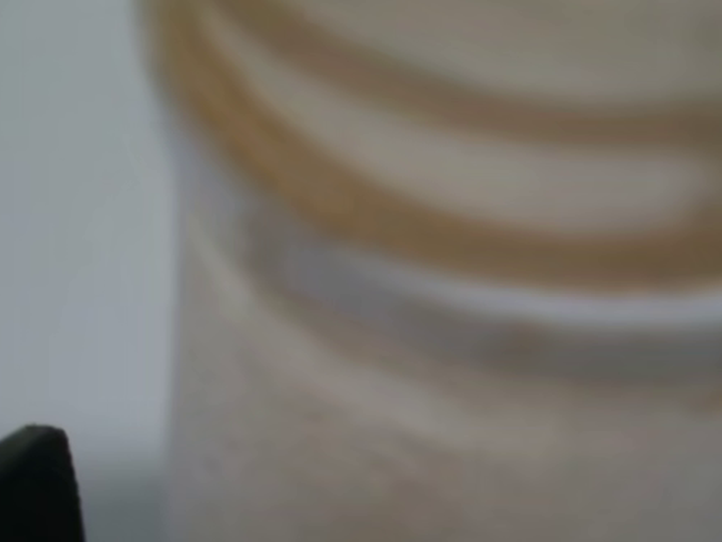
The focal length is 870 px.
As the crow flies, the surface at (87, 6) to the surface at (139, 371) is 0.098 meters.
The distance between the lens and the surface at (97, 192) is 0.162 meters.
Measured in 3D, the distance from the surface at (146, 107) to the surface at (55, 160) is 0.022 meters.
